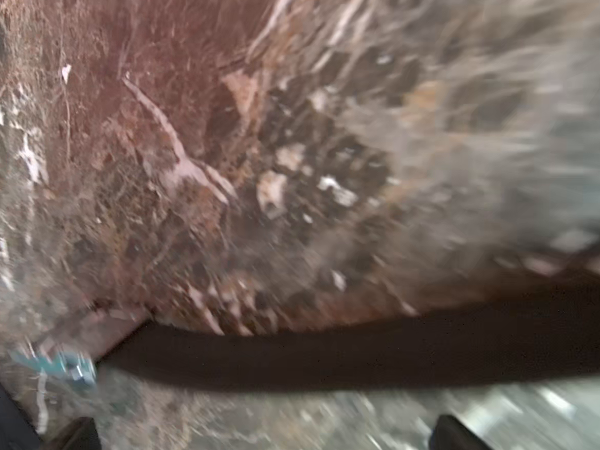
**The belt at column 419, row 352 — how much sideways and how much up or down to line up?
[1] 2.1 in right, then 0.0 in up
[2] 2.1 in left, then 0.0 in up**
1

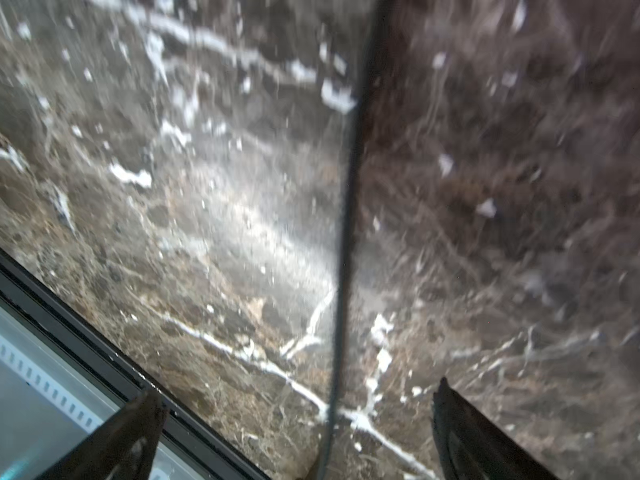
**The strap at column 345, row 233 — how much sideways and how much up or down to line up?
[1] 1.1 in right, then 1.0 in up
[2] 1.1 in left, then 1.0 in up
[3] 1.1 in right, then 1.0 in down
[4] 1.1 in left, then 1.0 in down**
1

